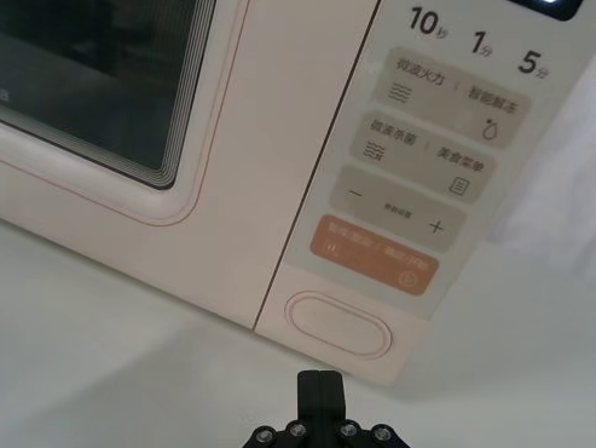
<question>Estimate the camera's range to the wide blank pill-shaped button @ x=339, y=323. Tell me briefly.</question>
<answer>The camera is 25.0cm from the wide blank pill-shaped button @ x=339, y=323.</answer>
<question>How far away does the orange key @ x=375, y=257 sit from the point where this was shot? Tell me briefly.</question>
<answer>Roughly 22.8cm.</answer>
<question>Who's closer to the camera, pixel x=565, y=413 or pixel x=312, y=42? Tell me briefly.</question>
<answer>Pixel x=312, y=42, by the look of it.</answer>
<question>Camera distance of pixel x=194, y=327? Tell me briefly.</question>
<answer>Depth: 27.1cm.</answer>
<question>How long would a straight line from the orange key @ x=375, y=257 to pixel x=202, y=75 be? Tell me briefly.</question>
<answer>Around 11.5cm, point to point.</answer>
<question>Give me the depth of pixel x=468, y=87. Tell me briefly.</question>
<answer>Looks like 18.6cm.</answer>
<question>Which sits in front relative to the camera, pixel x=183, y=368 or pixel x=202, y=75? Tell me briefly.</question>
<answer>Pixel x=202, y=75 is in front.</answer>
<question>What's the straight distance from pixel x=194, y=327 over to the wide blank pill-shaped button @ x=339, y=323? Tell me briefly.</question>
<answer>8.3cm or so.</answer>
